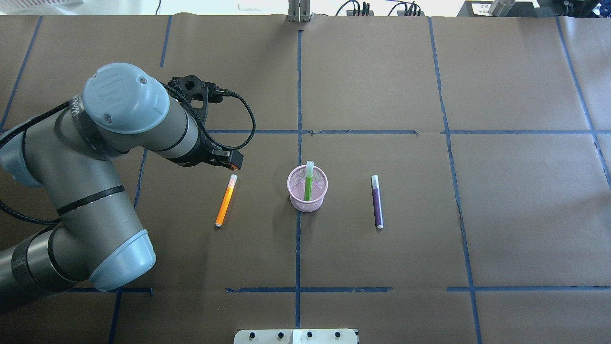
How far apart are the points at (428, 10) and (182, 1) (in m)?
0.882
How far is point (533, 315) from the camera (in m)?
0.739
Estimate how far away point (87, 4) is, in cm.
119.1
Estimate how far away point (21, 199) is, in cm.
81.9
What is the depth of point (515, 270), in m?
0.780
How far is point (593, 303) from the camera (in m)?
0.756
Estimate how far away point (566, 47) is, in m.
1.006
